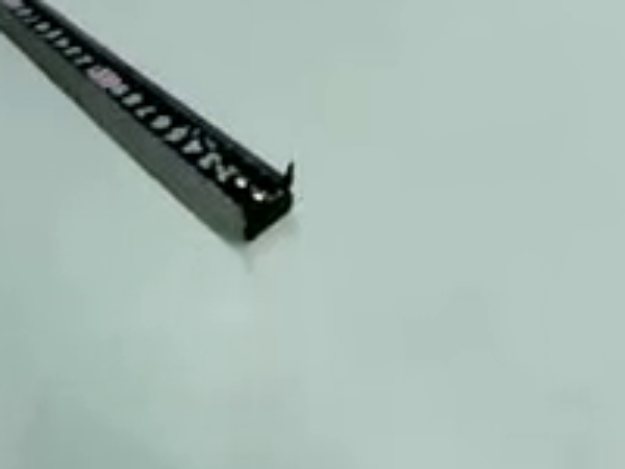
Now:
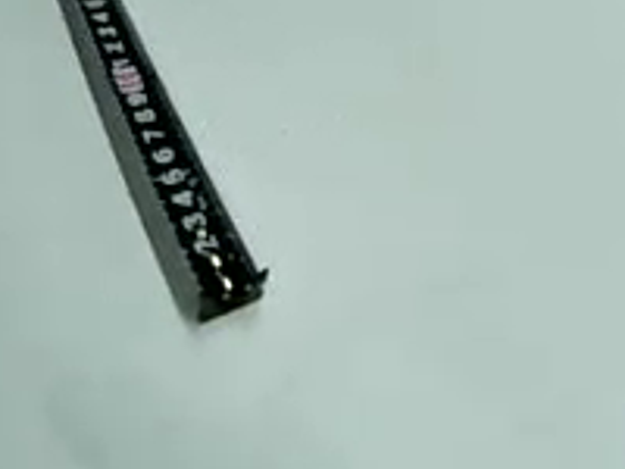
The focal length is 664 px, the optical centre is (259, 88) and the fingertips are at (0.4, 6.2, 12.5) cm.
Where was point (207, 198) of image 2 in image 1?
[215, 139]
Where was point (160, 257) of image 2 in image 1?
[186, 202]
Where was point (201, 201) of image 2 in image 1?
[210, 143]
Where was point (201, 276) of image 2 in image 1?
[233, 196]
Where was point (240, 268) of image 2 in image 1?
[266, 180]
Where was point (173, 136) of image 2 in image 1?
[165, 106]
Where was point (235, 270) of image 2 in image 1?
[262, 182]
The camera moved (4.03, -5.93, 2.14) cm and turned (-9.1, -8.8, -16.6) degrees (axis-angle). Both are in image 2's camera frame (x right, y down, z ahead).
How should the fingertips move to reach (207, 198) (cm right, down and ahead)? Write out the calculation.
Same point in image 1: (215, 139)
Lens distortion: small
Without the rotation = (215, 139) rotated by (9.1, 8.8, 16.6) degrees = (318, 35)
Parallax in y = 35 - 198 = -163 px
Pixels from centre = 35 - 88 = -53 px
Depth = (focal length * move down - pixels from centre * move ahead) / parallax = (664 * (-5.93) - (-53) * 2.14) / (-163) = (-3937.52 - (-113.42)) / (-163) = -3824.1 / (-163) = 23.5 cm
Right of the camera = (x - centre x) * depth / focal length = (207 - 259) * 23.5 / 664 = -1.8 cm
Down from the camera = (y - centre y) * depth / focal length = (198 - 88) * 23.5 / 664 = 3.9 cm
Offset = (right, down, depth) - fingertips = (-1.8, 3.9, 23.5) - (0.4, 6.2, 12.5) = (-2.2, -2.3, 11.0) cm
Would the fingertips close on that exact spot? no
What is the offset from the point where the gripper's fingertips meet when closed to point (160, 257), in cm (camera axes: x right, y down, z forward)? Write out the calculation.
Same point in image 1: (186, 202)
Lens distortion: small
Without the rotation = (186, 202) rotated by (9.1, 8.8, 16.6) degrees = (274, 86)
Parallax in y = 86 - 257 = -171 px
Pixels from centre = 86 - 88 = -2 px
Depth = (focal length * move down - pixels from centre * move ahead) / parallax = (664 * (-5.93) - (-2) * 2.14) / (-171) = (-3937.52 - (-4.28)) / (-171) = -3933.24 / (-171) = 23.0 cm
Right of the camera ~ -3.5 cm
Down from the camera ~ 6.1 cm
Offset = (right, down, depth) - fingertips = (-3.5, 6.1, 23.0) - (0.4, 6.2, 12.5) = (-3.9, -0.1, 10.5) cm
Would the fingertips close on that exact spot? no
